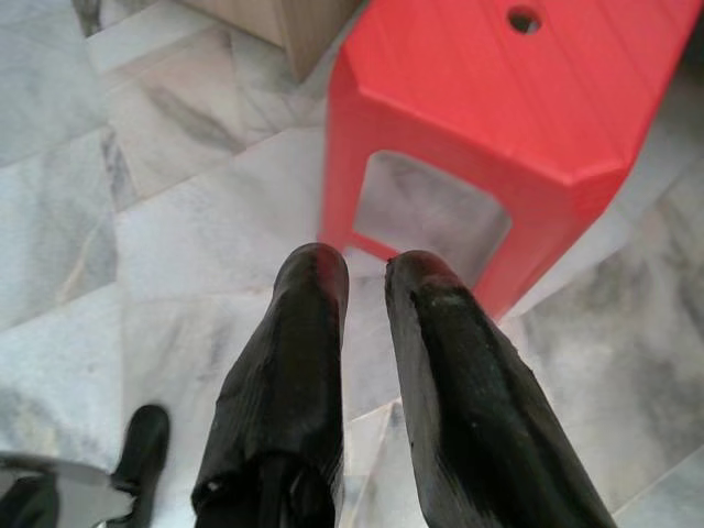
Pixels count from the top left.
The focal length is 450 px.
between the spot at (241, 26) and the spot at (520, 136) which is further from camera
spot at (241, 26)
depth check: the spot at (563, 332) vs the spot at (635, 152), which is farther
spot at (563, 332)
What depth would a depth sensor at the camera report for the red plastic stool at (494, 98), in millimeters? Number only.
368
